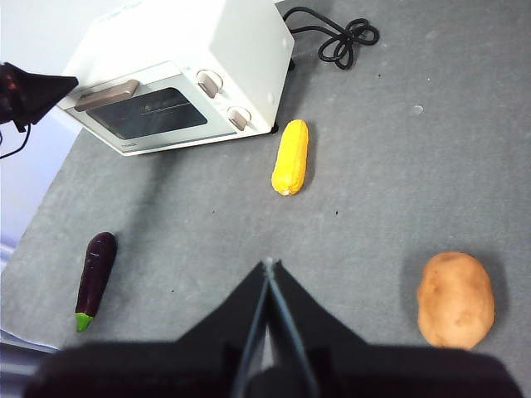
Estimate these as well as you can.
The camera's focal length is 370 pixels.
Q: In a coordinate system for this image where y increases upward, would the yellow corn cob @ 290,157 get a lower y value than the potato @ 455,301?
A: no
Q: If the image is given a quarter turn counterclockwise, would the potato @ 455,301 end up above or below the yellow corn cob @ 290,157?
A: above
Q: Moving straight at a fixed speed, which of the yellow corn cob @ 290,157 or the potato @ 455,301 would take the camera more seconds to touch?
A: the yellow corn cob
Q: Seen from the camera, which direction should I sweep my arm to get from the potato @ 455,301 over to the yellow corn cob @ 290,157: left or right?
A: left
